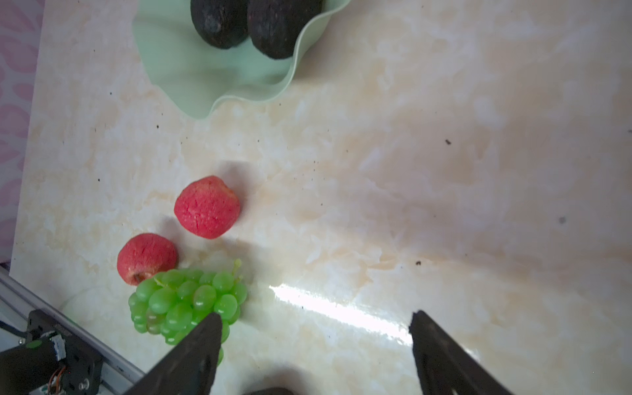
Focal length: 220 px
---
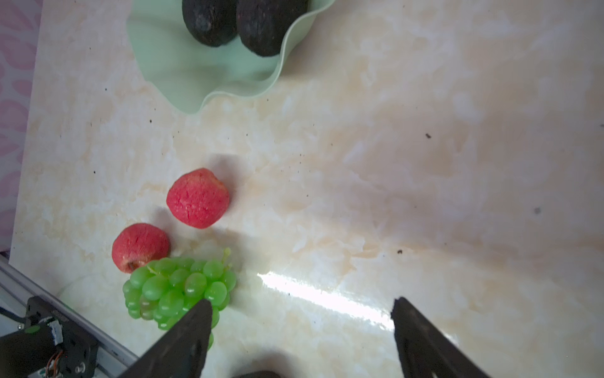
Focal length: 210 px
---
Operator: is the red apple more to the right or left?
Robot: left
